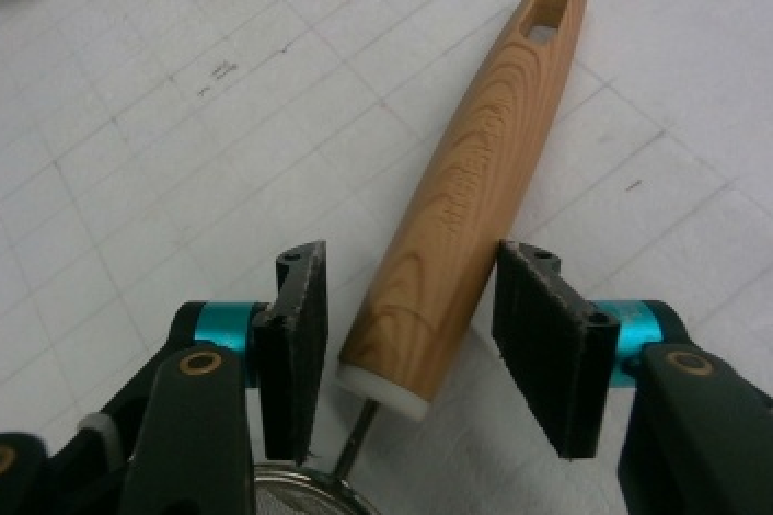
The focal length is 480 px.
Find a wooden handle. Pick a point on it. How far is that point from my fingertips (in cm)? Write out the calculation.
Where the fingertips would meet: pixel (401, 289), depth ≈ 11.2 cm
Wooden handle: pixel (469, 207), depth ≈ 10.0 cm
Ahead = object depth - fingertip depth = 10.0 - 11.2 = -1.2 cm
Right of the fingertips ≈ 1.3 cm
Down from the fingertips ≈ -1.8 cm
Distance = √(ahead² + right² + down²) = √((-1.2)² + 1.3² + (-1.8)²) = 2.5 cm
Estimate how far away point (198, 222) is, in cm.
14.0
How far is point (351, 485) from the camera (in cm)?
10.8
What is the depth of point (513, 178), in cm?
10.5
